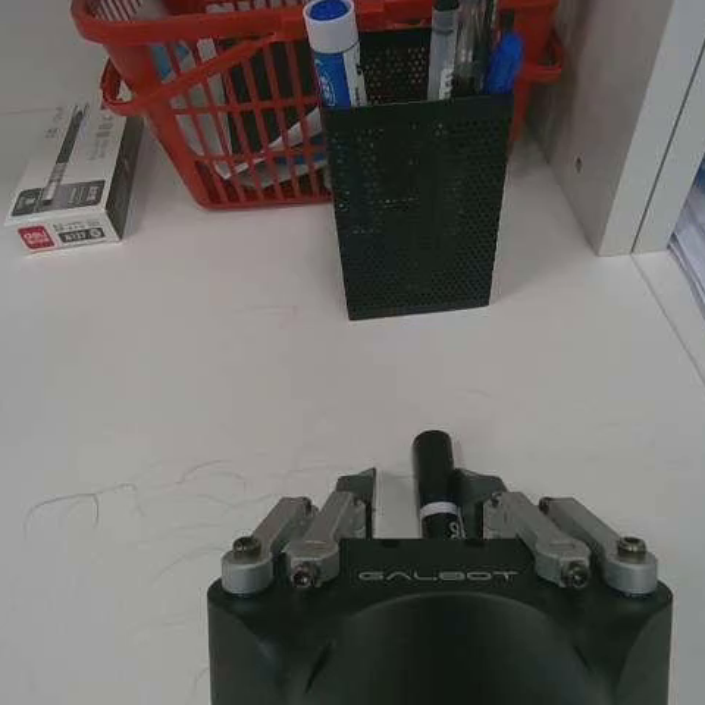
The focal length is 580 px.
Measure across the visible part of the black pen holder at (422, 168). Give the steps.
Actual span ≈ 12.7 cm
Edge pixels: (409, 31), (437, 310)
Span in pixels = sqrt((437 - 409)^2 + (310 - 31)^2) = 280 px
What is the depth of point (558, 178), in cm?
35.2
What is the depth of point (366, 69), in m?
0.26
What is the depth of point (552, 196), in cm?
34.5
